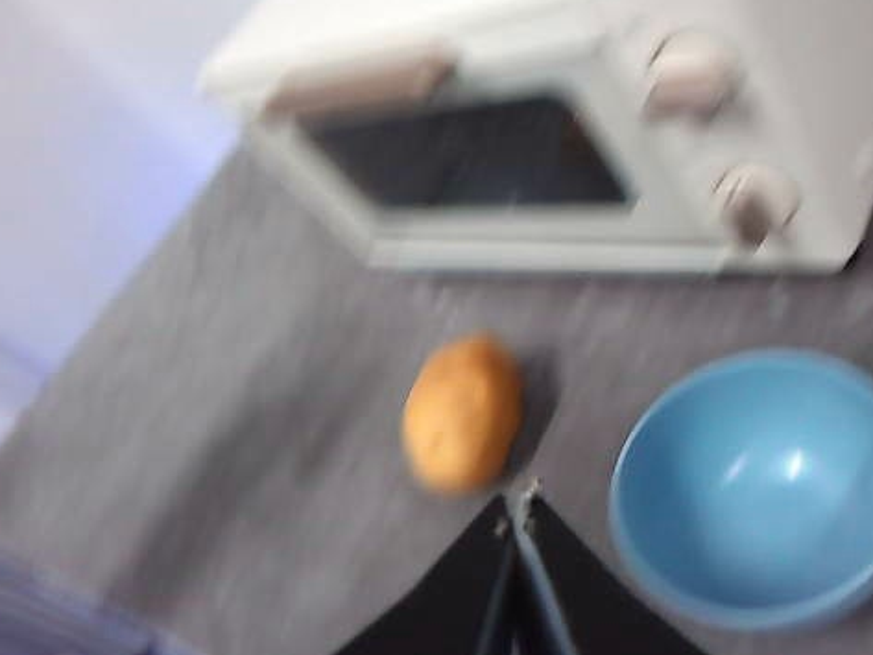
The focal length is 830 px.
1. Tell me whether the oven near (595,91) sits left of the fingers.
No
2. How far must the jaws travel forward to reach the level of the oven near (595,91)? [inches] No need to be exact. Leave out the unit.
11
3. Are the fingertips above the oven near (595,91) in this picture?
No
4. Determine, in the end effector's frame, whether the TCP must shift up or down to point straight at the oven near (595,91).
up
